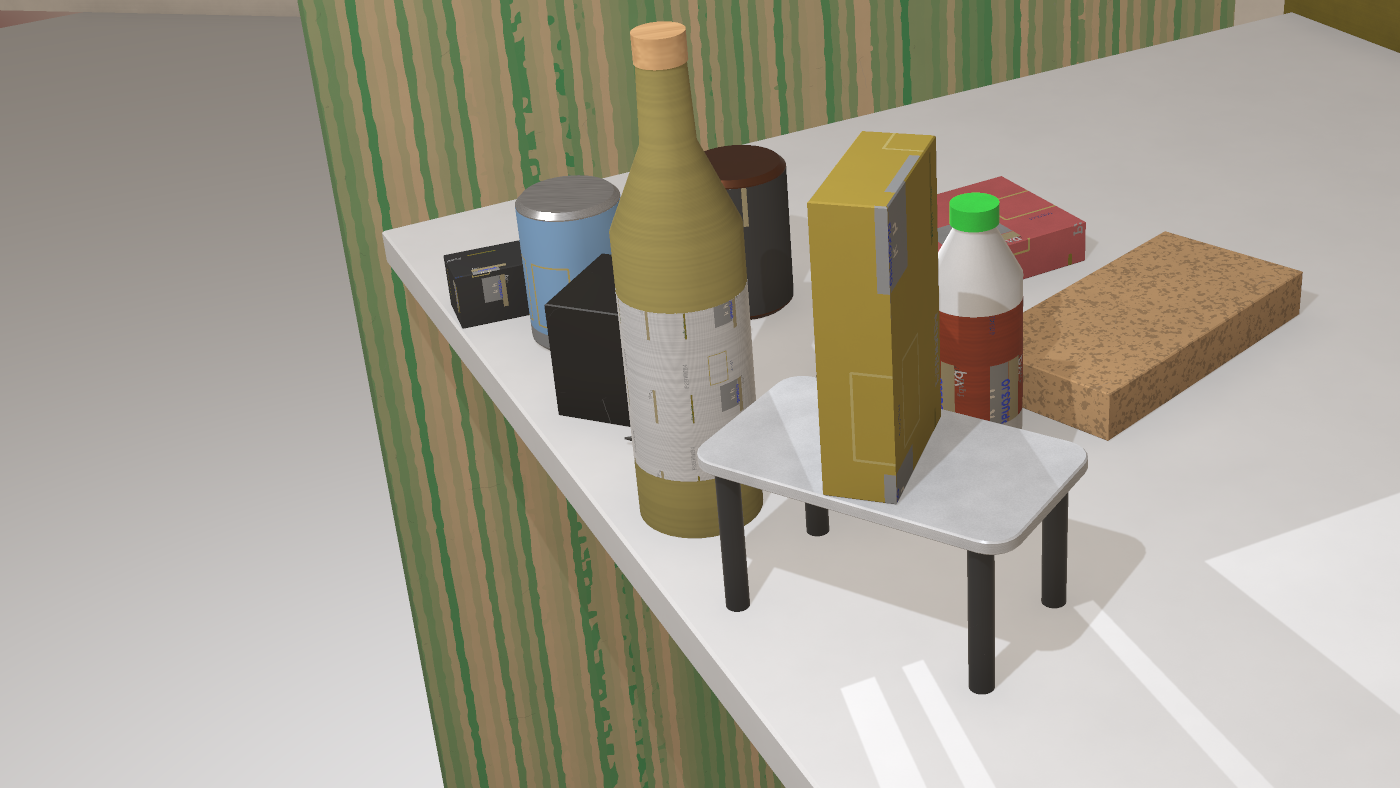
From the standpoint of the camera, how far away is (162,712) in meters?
2.489

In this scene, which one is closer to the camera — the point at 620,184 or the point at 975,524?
the point at 975,524

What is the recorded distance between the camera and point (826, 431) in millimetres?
951

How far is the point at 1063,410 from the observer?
1.201 meters

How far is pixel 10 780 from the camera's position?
239.0cm

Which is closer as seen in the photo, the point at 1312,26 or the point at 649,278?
the point at 649,278

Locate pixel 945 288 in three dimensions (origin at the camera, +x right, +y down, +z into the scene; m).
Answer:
(0.149, -0.064, 1.144)

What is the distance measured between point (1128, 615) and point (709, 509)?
250mm

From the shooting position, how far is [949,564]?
1080mm

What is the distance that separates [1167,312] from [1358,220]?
273mm

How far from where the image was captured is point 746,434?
1.032 metres

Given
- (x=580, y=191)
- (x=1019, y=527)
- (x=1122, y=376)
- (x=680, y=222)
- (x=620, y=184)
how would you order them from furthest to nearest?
(x=620, y=184) > (x=580, y=191) > (x=1122, y=376) > (x=680, y=222) > (x=1019, y=527)

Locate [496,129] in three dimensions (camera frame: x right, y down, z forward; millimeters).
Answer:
(-182, -237, 1689)

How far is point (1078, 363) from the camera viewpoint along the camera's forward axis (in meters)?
1.204

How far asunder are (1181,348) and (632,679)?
3.134ft

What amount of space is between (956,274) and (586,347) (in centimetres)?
24.9

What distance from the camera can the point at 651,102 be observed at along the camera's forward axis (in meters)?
1.017

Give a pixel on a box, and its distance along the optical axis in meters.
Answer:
(1148, 330), 1.236 meters
